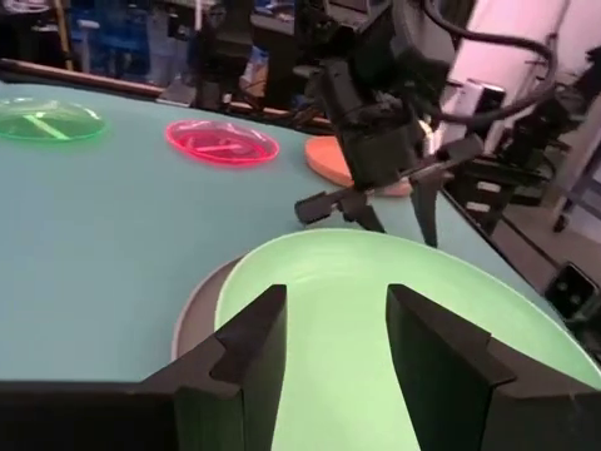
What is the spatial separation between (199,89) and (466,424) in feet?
2.30

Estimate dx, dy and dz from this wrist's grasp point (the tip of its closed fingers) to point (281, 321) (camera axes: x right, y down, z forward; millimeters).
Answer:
(-14, 1, -22)

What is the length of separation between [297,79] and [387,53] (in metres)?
0.77

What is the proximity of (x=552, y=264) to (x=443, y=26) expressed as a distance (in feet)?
8.24

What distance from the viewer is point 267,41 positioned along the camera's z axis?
1037 millimetres

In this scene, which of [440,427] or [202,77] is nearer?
[440,427]

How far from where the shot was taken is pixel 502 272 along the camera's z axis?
1.451 feet

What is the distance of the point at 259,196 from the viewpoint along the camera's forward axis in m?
0.47

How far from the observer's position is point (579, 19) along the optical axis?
2.69 m

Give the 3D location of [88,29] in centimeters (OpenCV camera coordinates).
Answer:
(-154.3, -142.3, 291.9)

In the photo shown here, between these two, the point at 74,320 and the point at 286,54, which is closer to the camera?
the point at 74,320

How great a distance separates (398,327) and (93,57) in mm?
3561

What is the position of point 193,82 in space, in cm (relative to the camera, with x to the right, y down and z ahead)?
(-18.8, -25.1, 70.8)

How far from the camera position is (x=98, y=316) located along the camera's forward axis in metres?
0.27

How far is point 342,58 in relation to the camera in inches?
15.10

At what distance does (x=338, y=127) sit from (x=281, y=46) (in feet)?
2.44

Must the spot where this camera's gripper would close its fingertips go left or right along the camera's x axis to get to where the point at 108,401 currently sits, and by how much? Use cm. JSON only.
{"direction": "left", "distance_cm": 2.6}

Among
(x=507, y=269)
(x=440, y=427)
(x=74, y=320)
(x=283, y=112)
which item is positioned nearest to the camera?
(x=440, y=427)

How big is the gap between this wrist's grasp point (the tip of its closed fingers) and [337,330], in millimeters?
191

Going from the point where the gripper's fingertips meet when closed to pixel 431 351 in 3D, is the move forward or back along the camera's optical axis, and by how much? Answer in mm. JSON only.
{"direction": "back", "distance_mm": 32}

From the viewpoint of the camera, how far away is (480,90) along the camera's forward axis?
1596 mm

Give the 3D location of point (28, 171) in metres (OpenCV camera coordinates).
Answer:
(-0.279, -0.056, 0.410)

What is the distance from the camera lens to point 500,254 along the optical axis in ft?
1.57

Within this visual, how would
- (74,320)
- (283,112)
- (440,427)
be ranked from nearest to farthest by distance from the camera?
(440,427), (74,320), (283,112)

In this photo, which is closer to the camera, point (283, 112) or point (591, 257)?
point (283, 112)

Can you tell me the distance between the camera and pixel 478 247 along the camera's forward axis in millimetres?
483

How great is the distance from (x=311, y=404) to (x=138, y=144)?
41.9 centimetres
